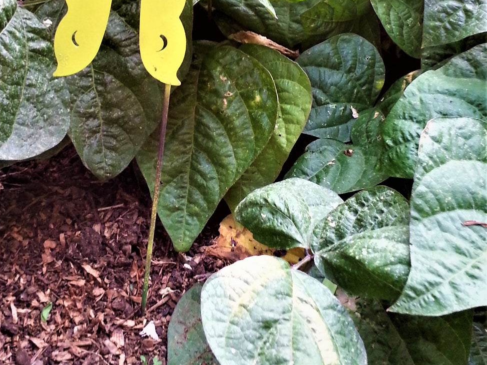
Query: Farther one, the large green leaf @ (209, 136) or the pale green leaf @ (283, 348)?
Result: large green leaf
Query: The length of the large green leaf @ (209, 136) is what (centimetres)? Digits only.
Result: 15.1
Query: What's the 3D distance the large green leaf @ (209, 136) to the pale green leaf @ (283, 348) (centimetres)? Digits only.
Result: 18.1
